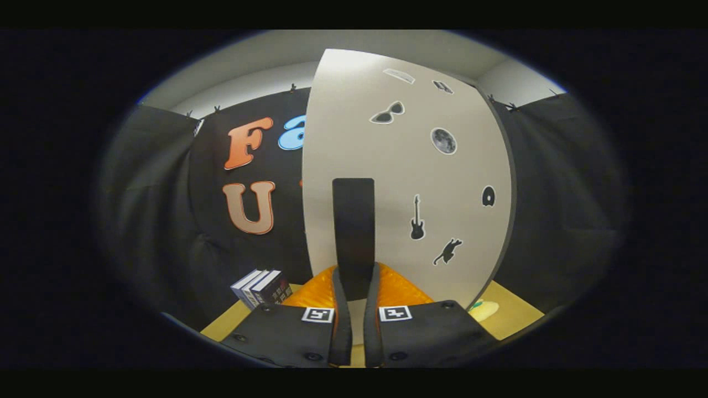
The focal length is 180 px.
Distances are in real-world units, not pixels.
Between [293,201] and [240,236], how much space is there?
0.387 metres

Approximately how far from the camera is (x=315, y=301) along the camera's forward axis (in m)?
0.090

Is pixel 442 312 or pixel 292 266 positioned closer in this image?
pixel 442 312

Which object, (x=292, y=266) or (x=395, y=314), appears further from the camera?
(x=292, y=266)

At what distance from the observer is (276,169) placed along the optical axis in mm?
766

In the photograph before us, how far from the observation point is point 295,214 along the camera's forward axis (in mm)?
780

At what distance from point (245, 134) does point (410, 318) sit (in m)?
1.059

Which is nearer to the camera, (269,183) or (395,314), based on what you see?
(395,314)

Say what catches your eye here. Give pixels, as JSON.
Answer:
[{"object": "black vertical handle", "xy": [354, 221]}, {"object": "white cabinet door", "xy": [409, 182]}, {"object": "light wooden table", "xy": [517, 318]}]

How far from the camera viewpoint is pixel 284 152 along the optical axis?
0.762 m

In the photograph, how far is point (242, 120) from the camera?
0.755 metres

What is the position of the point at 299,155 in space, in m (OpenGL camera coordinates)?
(-0.270, 0.264, -0.763)

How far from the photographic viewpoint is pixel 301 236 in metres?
0.789

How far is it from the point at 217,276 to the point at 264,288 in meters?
0.675

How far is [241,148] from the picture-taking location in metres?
0.759

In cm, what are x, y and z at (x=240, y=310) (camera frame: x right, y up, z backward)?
(-53.3, -53.8, -55.0)

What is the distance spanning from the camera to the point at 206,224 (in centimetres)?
78.4

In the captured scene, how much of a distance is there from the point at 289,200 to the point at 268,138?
382 millimetres
